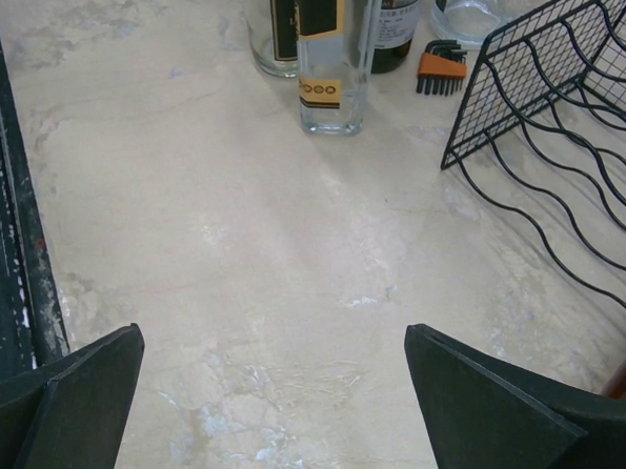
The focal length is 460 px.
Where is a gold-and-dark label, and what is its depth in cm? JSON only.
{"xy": [320, 1], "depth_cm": 33.5}
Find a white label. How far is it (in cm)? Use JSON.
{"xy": [398, 22], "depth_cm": 44.4}
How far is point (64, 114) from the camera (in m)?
0.504
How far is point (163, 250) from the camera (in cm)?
41.1
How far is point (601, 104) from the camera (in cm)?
45.9
